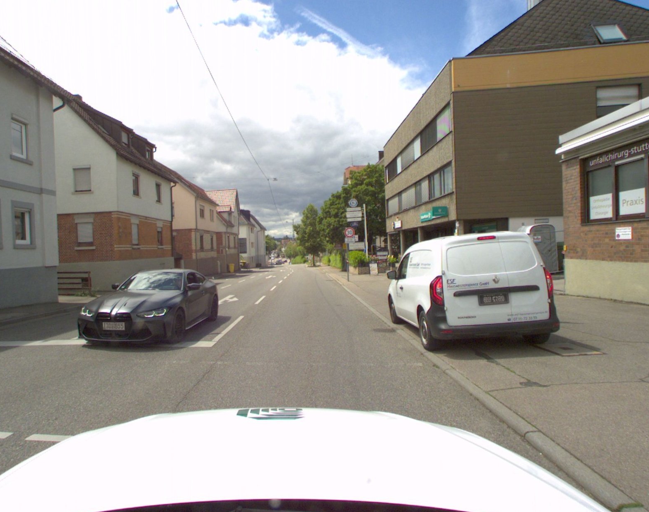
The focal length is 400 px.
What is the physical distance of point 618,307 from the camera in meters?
10.1

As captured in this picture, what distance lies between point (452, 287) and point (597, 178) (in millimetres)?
8620

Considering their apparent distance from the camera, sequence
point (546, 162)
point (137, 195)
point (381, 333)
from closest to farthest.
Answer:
1. point (381, 333)
2. point (546, 162)
3. point (137, 195)

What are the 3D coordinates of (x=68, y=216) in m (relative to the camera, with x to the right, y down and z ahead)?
(-14.09, -2.14, 20.10)

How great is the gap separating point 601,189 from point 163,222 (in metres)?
24.2

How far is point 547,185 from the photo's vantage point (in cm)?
2143

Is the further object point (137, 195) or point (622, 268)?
point (137, 195)

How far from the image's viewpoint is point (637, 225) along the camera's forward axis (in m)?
10.4

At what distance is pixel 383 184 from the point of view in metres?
42.0

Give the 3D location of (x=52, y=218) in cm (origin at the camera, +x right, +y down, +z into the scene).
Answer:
(-1084, -146, 1443)

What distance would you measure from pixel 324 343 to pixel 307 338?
51 cm

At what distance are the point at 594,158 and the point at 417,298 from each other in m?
8.09

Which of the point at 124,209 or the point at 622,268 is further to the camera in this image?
the point at 124,209

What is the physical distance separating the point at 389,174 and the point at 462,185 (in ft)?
54.5

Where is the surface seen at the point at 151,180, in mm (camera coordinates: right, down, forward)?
(-11604, -4940, 25236)

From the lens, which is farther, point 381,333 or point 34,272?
point 34,272

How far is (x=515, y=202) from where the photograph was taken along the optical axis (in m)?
21.4

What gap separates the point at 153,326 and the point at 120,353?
711 millimetres

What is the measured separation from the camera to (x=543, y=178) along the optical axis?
21.4 meters

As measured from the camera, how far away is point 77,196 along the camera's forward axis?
1978 centimetres

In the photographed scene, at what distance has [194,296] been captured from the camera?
857 cm

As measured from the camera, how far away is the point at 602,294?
1161 cm

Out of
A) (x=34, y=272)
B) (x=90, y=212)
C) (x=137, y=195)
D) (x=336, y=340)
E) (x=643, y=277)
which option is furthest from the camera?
(x=137, y=195)
